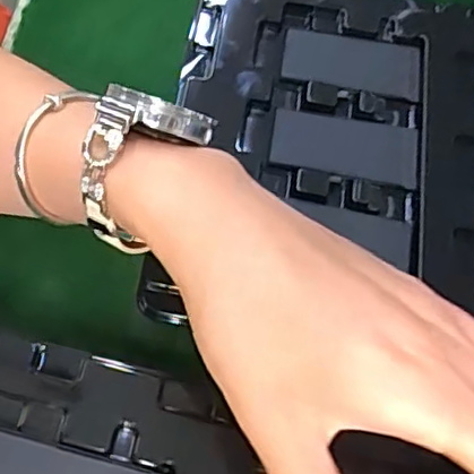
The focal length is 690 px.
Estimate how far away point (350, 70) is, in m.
0.391
